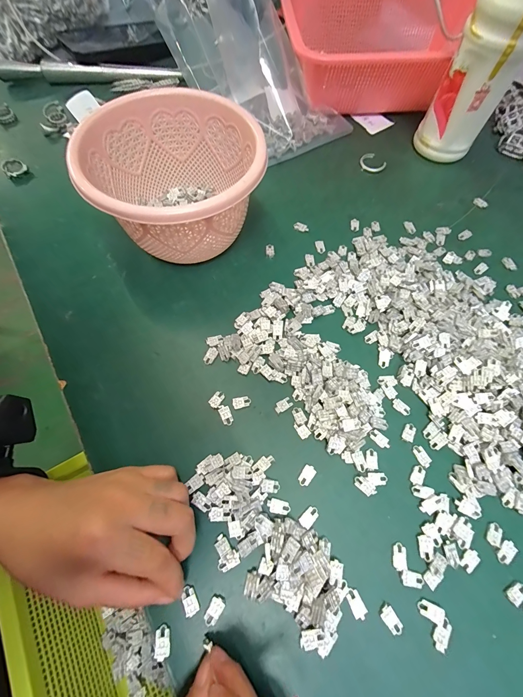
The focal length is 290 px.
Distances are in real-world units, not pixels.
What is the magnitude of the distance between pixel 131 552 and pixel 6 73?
23.10 inches

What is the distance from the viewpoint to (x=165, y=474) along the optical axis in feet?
0.637

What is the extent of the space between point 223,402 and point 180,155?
25.3cm

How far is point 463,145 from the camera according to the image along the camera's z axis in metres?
0.345

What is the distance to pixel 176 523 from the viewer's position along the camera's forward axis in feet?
0.555

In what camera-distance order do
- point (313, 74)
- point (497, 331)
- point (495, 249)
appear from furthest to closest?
point (313, 74)
point (495, 249)
point (497, 331)

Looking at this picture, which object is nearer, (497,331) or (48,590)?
(48,590)

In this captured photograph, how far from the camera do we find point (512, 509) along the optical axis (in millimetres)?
209

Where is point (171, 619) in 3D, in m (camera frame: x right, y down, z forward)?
(-0.055, 0.166, 0.180)

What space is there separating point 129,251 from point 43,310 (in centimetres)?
9.3

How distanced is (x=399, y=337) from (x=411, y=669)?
218 millimetres

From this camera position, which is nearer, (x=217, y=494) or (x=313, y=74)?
(x=217, y=494)

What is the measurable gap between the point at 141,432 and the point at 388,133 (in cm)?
46.6

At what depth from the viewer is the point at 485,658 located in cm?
17.7

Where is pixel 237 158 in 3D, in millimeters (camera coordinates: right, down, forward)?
(-23, -181, 280)

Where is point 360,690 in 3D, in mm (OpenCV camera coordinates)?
(57, 198, 169)

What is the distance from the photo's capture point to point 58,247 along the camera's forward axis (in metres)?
0.298

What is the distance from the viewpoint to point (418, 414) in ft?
0.769

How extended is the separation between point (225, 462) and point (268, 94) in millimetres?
430

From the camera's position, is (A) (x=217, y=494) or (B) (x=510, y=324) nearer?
(A) (x=217, y=494)

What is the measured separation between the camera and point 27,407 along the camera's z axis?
0.202 m

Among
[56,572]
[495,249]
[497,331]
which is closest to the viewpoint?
[56,572]

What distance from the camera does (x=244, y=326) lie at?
260mm
